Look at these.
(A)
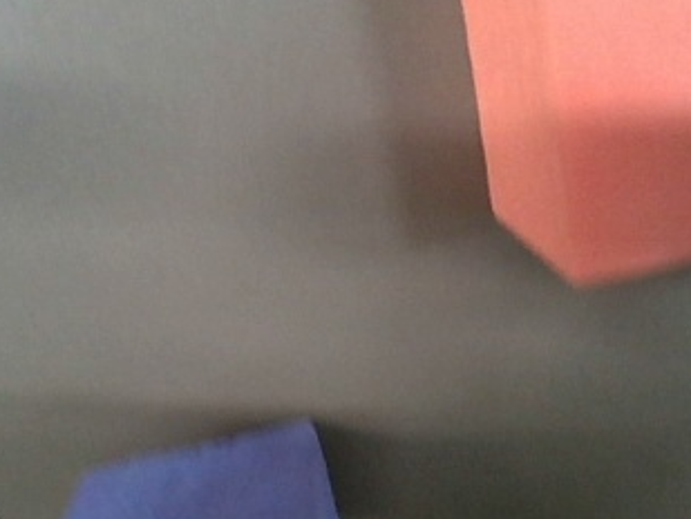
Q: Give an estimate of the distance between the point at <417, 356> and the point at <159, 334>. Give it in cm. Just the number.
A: 6
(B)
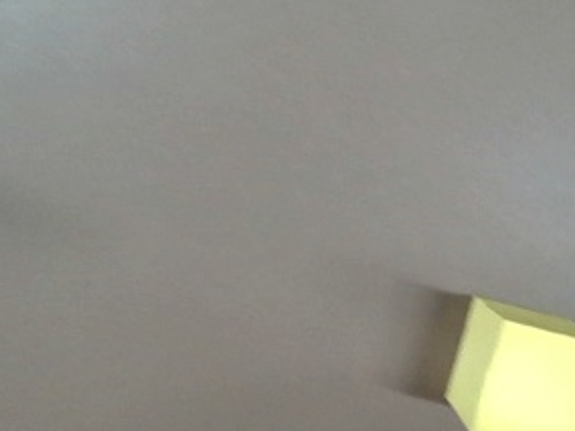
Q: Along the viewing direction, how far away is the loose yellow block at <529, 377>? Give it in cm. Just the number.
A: 40
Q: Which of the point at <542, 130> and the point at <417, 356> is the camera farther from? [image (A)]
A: point at <417, 356>
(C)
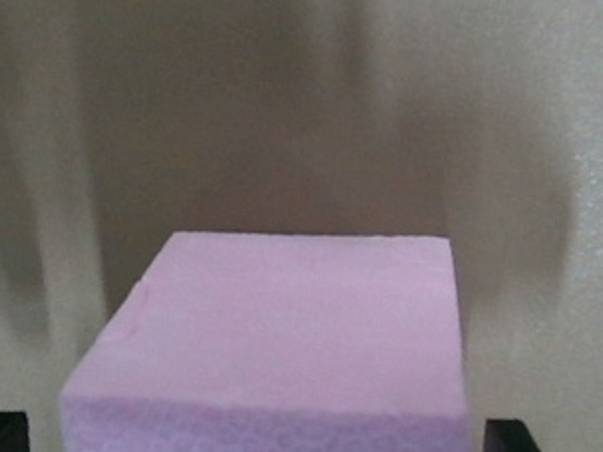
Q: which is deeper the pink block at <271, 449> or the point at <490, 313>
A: point at <490, 313>
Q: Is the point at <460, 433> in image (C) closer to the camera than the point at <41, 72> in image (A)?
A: Yes
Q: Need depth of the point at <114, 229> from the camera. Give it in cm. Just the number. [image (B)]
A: 44
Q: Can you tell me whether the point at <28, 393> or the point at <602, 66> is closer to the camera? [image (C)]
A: point at <602, 66>
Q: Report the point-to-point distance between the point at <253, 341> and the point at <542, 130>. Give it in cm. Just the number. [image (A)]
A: 9
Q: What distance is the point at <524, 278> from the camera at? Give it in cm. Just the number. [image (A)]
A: 21
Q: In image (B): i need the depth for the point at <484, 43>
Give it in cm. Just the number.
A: 44
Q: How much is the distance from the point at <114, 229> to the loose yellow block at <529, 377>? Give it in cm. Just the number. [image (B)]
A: 24
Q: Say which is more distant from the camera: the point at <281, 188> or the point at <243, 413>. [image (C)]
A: point at <281, 188>
